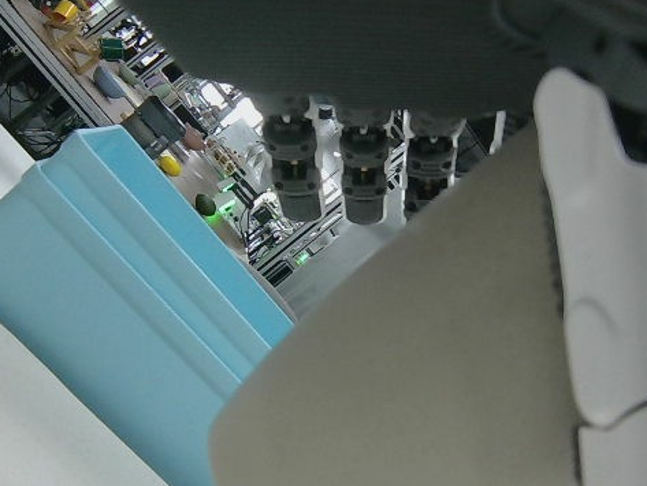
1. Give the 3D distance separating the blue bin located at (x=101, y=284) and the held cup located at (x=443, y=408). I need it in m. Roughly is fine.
Estimated: 0.38 metres.
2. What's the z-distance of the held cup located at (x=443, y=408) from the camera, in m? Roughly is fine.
Close to 0.10 metres.
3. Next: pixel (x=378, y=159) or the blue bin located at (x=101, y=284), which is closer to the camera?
It looks like pixel (x=378, y=159) is nearer.
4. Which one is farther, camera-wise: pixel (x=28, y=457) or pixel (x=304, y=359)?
Pixel (x=28, y=457) is further.
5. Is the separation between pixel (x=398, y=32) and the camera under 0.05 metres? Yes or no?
no
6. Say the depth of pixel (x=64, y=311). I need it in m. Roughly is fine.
Somewhere near 0.44 metres.
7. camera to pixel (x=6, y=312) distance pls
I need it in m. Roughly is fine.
0.44 metres or so.
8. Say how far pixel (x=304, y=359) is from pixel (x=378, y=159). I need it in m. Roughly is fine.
approx 0.10 metres
